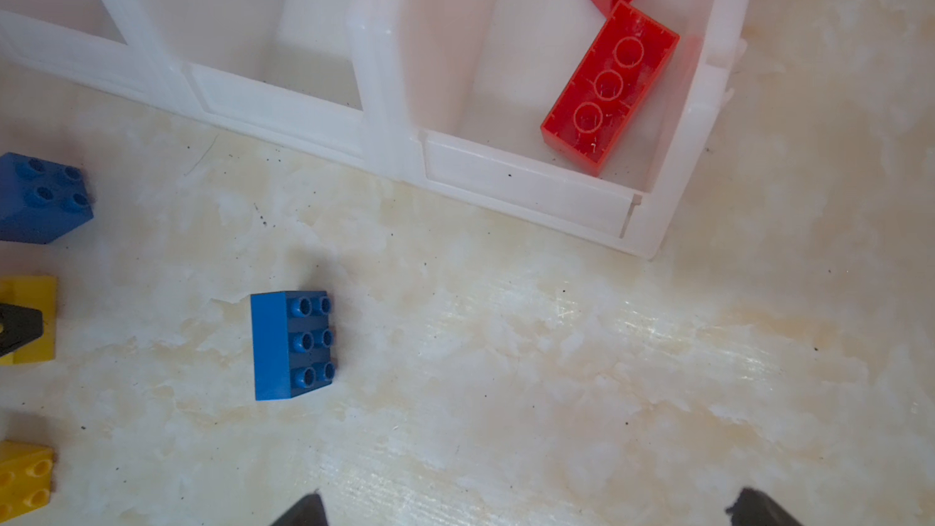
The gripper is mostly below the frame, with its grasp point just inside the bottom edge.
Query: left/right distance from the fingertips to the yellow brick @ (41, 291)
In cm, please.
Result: 29.1 centimetres left.
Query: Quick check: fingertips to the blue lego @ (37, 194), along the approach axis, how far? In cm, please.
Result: About 16.4 centimetres.
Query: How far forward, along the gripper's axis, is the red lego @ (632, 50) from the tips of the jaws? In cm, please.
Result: About 15.2 centimetres.
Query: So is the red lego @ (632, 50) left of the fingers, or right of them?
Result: Right.
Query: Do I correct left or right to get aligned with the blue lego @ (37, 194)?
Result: Left.
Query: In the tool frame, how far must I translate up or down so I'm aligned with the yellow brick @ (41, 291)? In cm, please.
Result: 3.4 centimetres down.
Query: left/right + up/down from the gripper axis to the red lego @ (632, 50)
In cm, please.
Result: 4.9 centimetres right, then 8.7 centimetres up.
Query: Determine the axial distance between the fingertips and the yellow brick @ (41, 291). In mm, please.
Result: About 164 millimetres.
